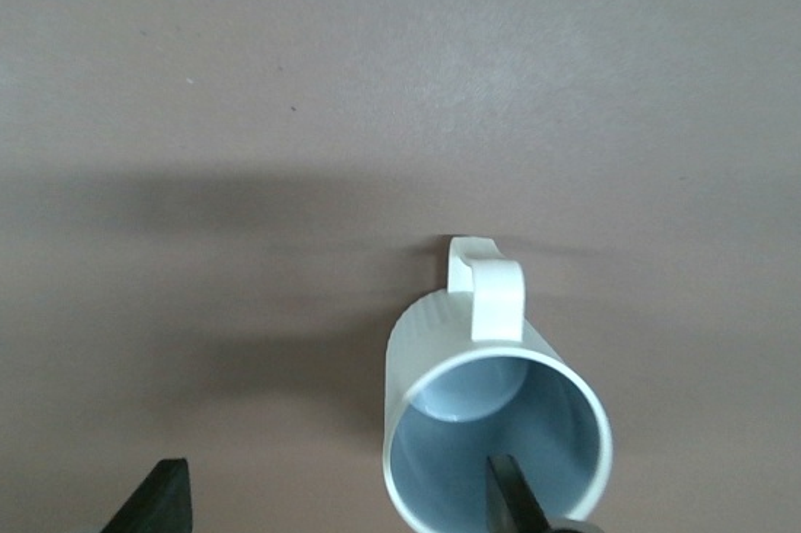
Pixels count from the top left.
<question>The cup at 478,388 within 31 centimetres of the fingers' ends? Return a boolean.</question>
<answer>true</answer>
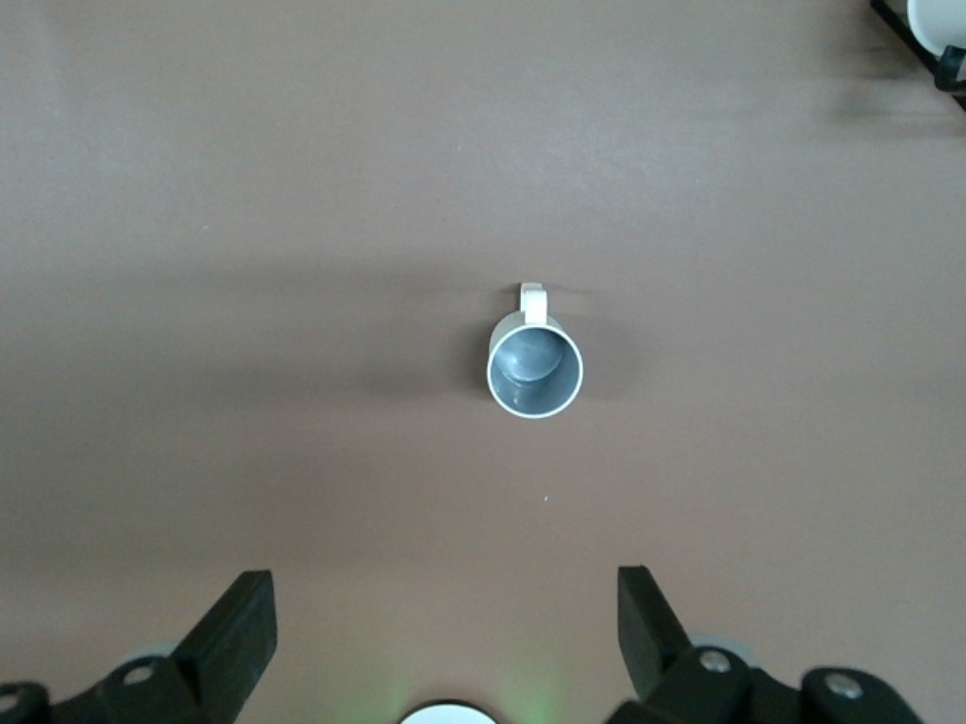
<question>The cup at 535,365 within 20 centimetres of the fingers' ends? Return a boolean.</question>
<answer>false</answer>
